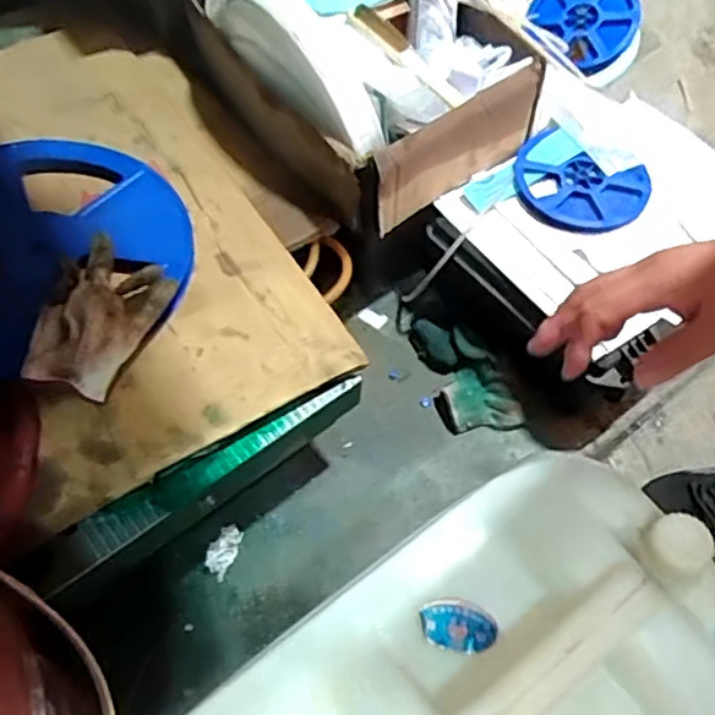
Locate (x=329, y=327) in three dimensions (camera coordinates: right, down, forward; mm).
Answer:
(-29, -32, 765)

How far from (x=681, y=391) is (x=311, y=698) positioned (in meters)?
0.703

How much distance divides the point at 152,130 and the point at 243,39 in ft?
0.515

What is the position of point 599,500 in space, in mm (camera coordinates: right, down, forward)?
(145, 85, 430)

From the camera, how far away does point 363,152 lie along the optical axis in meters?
0.787

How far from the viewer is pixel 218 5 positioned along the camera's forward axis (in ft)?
2.861

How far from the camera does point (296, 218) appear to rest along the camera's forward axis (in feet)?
2.806

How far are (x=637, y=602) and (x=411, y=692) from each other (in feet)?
0.417

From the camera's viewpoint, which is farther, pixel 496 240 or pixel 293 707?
pixel 496 240

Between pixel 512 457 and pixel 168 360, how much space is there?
0.434 m

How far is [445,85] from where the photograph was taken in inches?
34.44

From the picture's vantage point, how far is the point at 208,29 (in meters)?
0.883

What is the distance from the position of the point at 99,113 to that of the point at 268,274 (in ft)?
1.104

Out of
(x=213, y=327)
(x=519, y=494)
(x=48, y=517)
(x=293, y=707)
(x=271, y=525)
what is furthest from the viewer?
(x=271, y=525)

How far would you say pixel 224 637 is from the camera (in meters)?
0.766

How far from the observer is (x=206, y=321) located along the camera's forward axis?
2.463 ft

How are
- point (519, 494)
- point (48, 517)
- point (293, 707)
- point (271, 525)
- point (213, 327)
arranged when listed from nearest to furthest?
point (293, 707) < point (519, 494) < point (48, 517) < point (213, 327) < point (271, 525)

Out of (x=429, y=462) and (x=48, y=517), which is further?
(x=429, y=462)

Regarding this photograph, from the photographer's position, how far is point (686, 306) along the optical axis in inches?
15.27

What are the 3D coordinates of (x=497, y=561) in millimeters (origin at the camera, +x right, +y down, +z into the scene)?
(84, 122, 429)

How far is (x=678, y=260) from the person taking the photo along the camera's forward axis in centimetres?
39.3

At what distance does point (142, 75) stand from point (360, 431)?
0.557m
